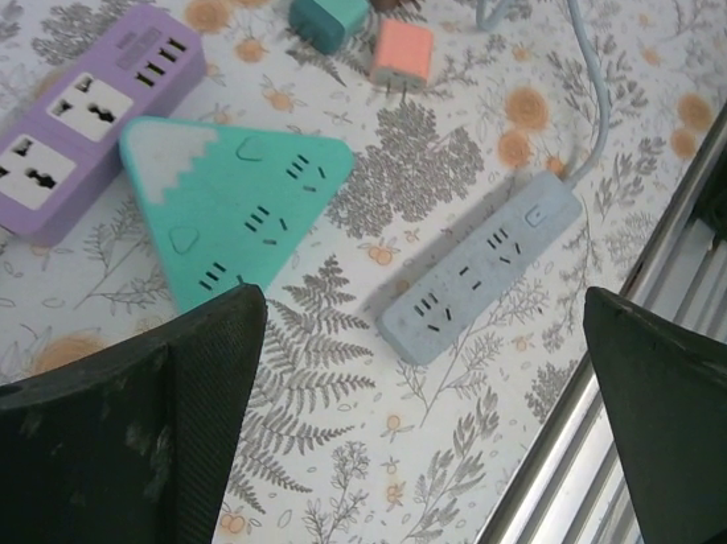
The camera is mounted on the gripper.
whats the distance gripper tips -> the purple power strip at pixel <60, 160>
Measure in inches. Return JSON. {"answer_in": 9.9}
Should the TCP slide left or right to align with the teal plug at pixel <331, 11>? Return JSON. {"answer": "left"}
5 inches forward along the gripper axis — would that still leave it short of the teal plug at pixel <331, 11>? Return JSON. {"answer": true}
